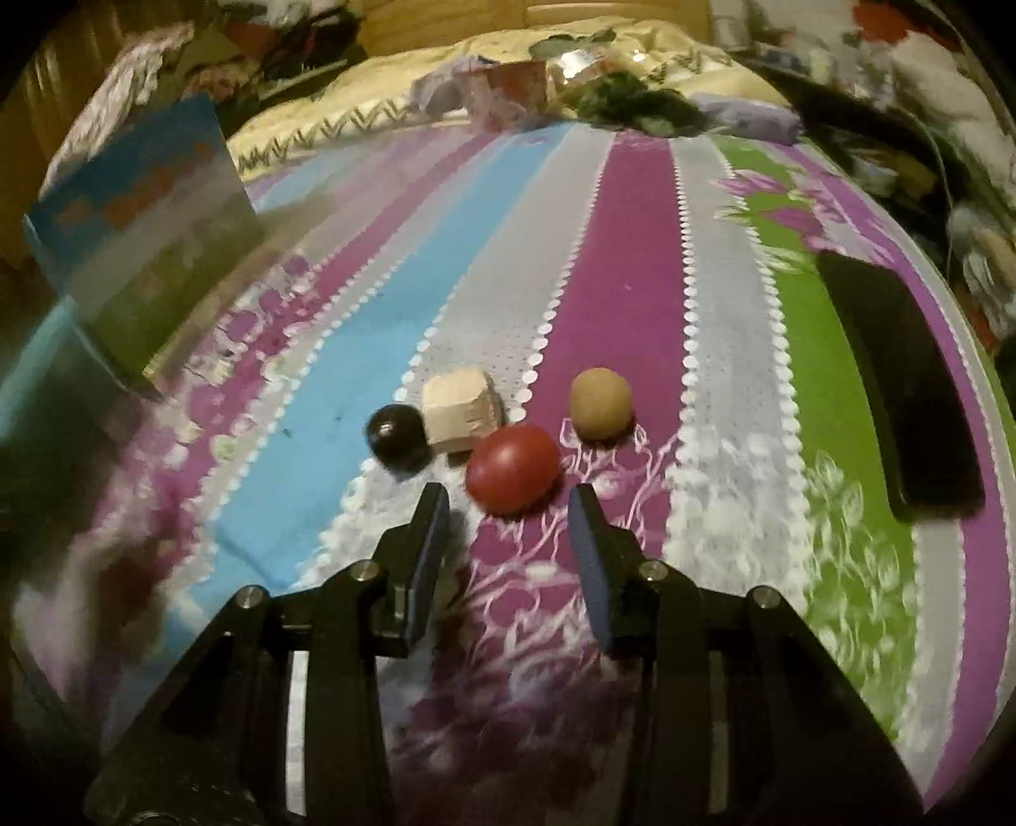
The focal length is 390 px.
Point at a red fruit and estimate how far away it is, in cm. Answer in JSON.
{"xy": [513, 467], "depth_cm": 11.9}
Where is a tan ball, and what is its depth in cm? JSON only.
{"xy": [601, 403], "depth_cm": 12.8}
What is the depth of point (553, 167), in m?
0.30
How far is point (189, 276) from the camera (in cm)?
21.5
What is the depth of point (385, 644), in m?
0.07
